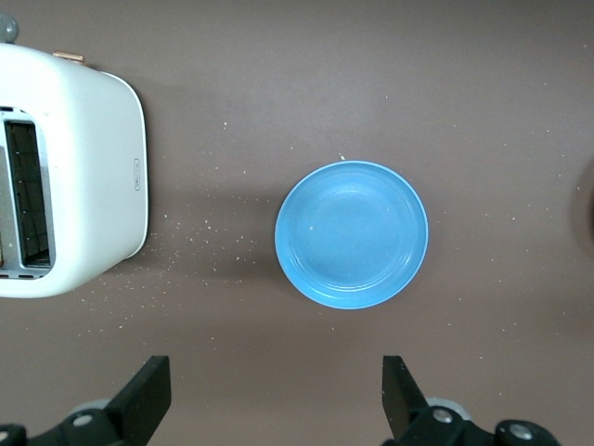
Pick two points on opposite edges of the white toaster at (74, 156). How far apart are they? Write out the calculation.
Real size ≈ 21.2 cm
Edge pixels: (74, 60), (74, 288)
Apparent size = 288 - 60 = 228 px
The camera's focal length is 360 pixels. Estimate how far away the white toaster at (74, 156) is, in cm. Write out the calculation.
Depth = focal length × real size / apparent size = 360 × 21.2 / 228 = 33.5 cm
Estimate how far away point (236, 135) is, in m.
0.459
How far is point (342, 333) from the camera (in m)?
0.525
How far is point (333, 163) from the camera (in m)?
0.470
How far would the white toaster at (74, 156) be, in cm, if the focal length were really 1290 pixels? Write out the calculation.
Depth = focal length × real size / apparent size = 1290 × 21.2 / 228 = 119.9 cm
